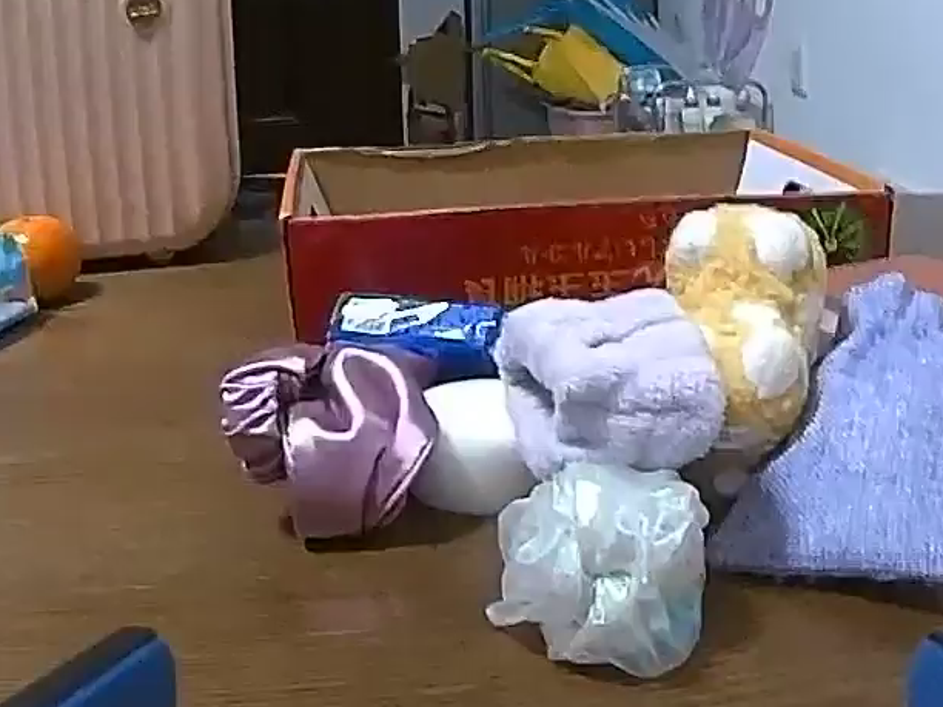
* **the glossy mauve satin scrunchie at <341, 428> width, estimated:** 0.071 m.
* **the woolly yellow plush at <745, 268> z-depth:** 0.408 m.
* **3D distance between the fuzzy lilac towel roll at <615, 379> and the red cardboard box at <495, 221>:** 0.253 m.
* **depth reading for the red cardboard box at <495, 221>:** 0.575 m.
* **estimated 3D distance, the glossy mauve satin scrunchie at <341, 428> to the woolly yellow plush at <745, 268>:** 0.153 m.
